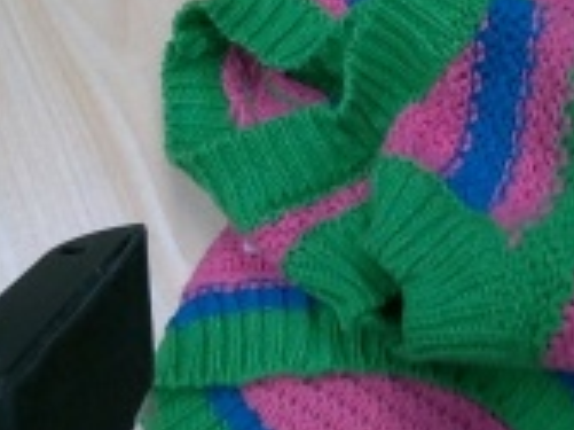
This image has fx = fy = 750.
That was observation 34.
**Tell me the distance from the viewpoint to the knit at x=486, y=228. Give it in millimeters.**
151 millimeters.

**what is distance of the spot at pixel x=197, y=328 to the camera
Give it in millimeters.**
185 millimeters.

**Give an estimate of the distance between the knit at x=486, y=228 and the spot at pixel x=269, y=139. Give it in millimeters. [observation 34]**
54 millimeters.

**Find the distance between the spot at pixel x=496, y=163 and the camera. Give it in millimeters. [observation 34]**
159 millimeters.

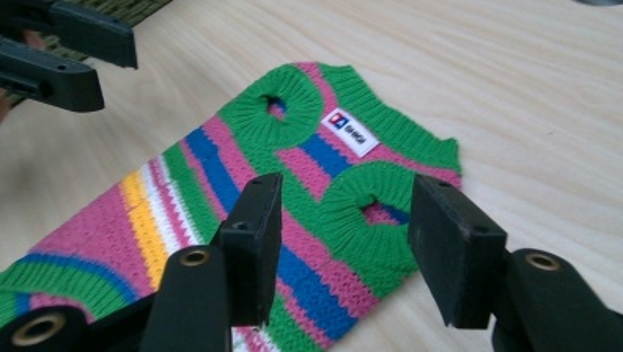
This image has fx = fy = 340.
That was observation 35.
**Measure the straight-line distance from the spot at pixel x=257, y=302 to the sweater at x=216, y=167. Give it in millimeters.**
149 millimeters.

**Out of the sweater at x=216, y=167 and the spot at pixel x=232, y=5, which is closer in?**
The sweater at x=216, y=167.

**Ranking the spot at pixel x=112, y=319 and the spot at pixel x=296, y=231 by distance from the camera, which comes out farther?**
The spot at pixel x=296, y=231.

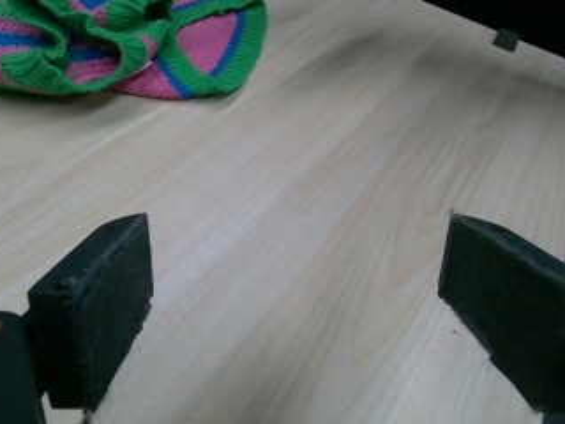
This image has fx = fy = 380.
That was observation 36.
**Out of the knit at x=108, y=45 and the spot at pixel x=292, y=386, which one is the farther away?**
The knit at x=108, y=45.

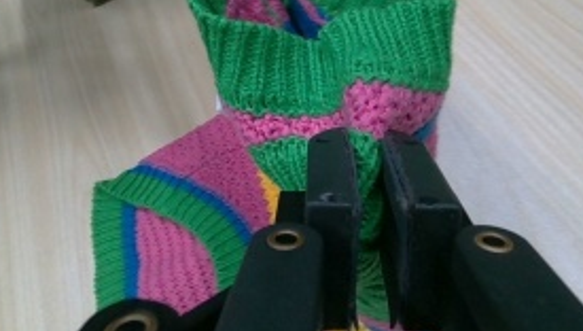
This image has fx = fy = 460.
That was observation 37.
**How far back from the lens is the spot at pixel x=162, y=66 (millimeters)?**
307 millimeters.

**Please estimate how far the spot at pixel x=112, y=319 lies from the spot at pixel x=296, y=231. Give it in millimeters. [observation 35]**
120 millimeters.

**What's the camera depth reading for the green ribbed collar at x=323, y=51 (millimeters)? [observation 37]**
125 millimeters.

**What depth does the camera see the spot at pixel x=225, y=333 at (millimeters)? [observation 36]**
147 millimeters.

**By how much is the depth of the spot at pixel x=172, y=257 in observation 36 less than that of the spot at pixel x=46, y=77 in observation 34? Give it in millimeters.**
67 millimeters.

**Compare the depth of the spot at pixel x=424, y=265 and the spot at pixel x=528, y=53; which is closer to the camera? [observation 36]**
The spot at pixel x=424, y=265.

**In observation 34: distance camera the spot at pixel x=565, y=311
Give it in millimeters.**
140 millimeters.

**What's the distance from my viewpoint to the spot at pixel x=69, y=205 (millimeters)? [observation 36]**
168 millimeters.

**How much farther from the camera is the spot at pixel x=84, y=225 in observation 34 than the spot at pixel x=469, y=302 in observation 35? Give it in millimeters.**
137 millimeters.

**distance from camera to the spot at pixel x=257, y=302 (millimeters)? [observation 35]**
75 millimeters.

